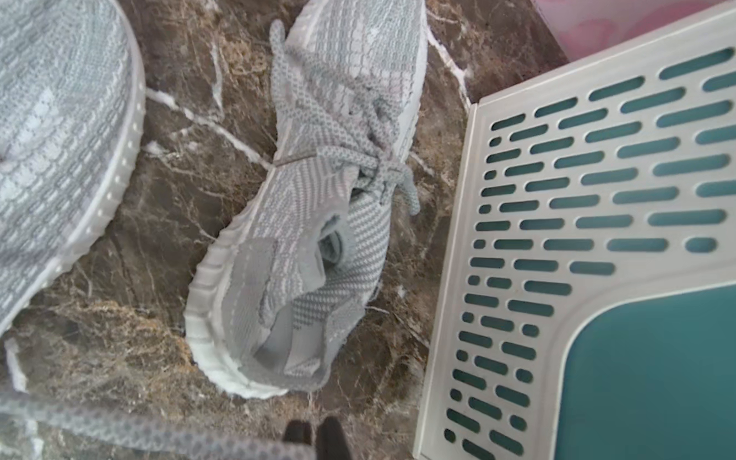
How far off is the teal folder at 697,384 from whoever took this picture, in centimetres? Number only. 18.6
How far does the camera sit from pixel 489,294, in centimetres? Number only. 26.5
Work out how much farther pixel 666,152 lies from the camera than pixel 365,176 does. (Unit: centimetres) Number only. 4.1
